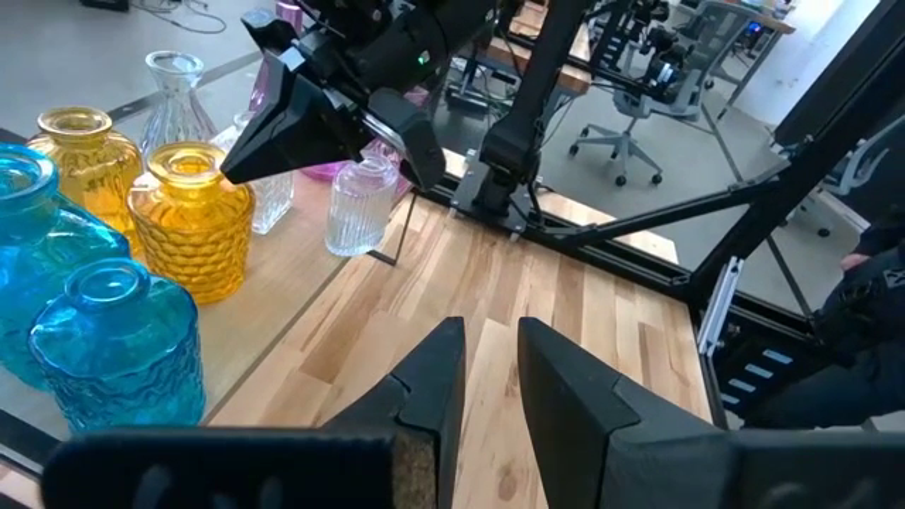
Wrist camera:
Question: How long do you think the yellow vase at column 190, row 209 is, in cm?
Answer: approximately 10.7 centimetres

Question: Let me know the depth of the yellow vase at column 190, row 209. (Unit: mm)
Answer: approximately 274 millimetres

